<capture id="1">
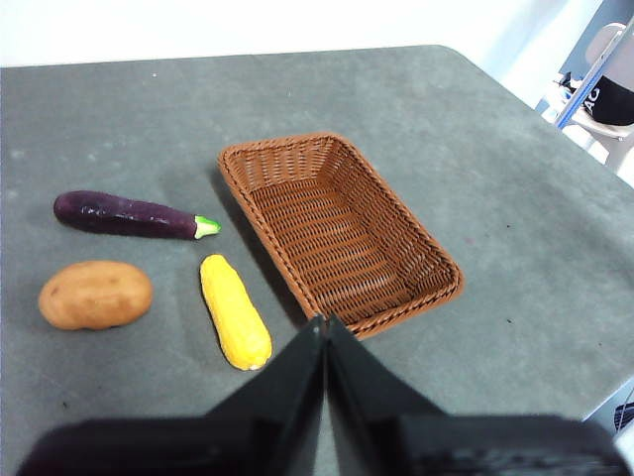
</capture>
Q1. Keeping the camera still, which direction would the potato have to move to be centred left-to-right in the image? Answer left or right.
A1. right

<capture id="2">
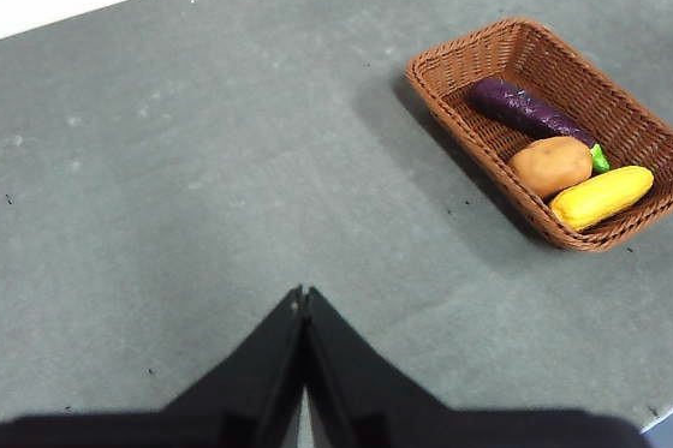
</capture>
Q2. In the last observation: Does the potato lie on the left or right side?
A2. right

